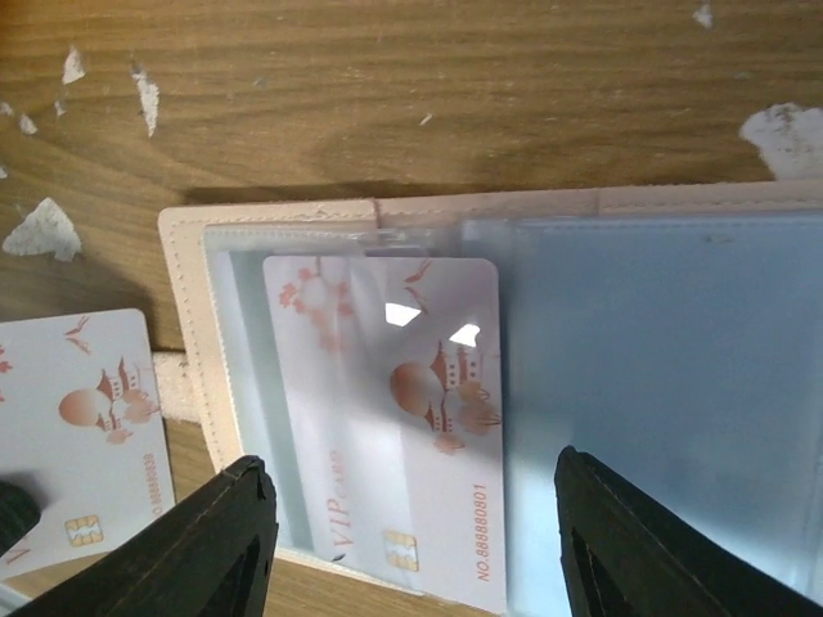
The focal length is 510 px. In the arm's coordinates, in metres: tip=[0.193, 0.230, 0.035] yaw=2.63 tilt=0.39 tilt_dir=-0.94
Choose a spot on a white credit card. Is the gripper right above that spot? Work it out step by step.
White credit card: pixel (387, 339)
Spot straight below the gripper: (443, 438)
Gap right in the picture ≈ -0.012 m
Gap up in the picture ≈ 0.022 m
Picture right, in the arm's axes = (cos(yaw), sin(yaw)) = (cos(2.63), sin(2.63)) = (-0.872, 0.490)
Picture up, in the arm's axes = (-sin(yaw), cos(yaw)) = (-0.490, -0.872)
Move = gap right · picture right + gap up · picture up = -0.012 · (-0.872, 0.490) + 0.022 · (-0.490, -0.872) = (0.000, -0.025) m
Goal = tip + move = (0.193, 0.230) + (0.000, -0.025) = (0.193, 0.205) m
Distance to move = √(0.000² + (-0.025)²) = 0.025 m
Lined up (within 0.02 m)? 0.025 ≥ 0.02, so no
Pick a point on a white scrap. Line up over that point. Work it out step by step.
White scrap: pixel (46, 230)
Spot straight below the gripper: (443, 438)
Gap right in the picture ≈ -0.124 m
Gap up in the picture ≈ 0.041 m
Picture right, in the arm's axes = (cos(yaw), sin(yaw)) = (cos(2.63), sin(2.63)) = (-0.872, 0.490)
Picture up, in the arm's axes = (-sin(yaw), cos(yaw)) = (-0.490, -0.872)
Move = gap right · picture right + gap up · picture up = -0.124 · (-0.872, 0.490) + 0.041 · (-0.490, -0.872) = (0.088, -0.097) m
Goal = tip + move = (0.193, 0.230) + (0.088, -0.097) = (0.281, 0.133) m
Distance to move = √(0.088² + (-0.097)²) = 0.131 m
Lined up to begin with (within 0.02 m)? 0.131 ≥ 0.02, so no
